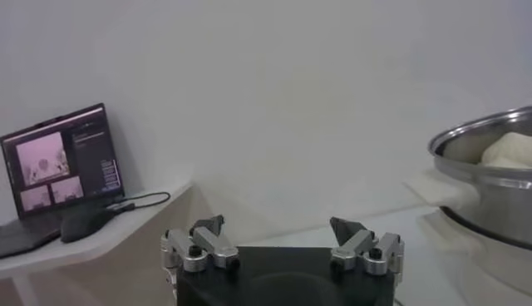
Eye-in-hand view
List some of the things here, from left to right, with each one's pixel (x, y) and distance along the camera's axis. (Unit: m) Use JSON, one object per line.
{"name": "black laptop", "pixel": [58, 166], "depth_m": 0.746}
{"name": "black computer mouse", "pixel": [81, 224], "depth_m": 0.475}
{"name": "metal steamer pot", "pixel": [501, 221], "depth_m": 0.255}

